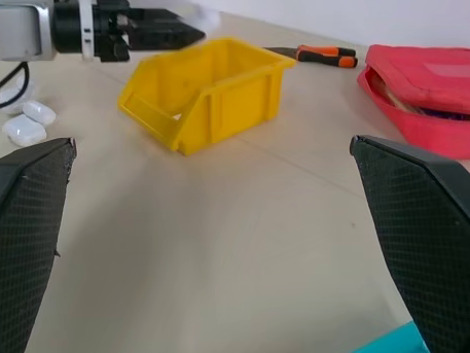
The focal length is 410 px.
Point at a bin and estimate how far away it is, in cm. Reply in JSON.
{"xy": [211, 92], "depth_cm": 41.7}
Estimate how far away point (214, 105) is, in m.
0.431
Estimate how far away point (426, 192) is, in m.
0.071
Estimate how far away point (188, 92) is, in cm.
55.0
